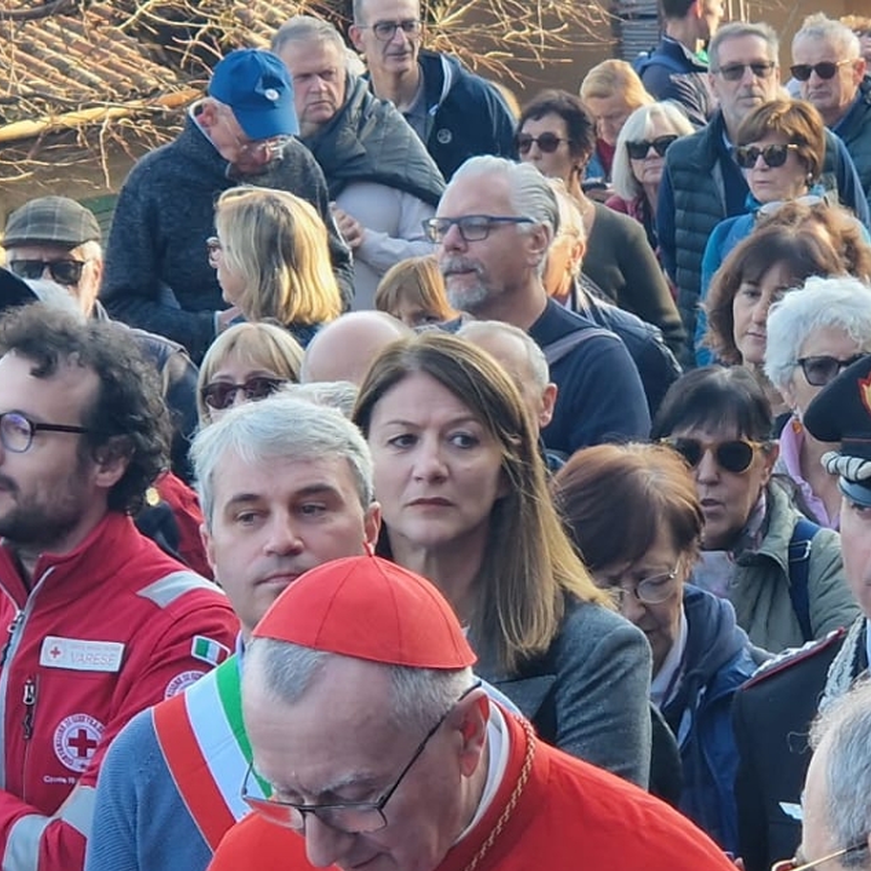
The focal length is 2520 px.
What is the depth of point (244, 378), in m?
6.840
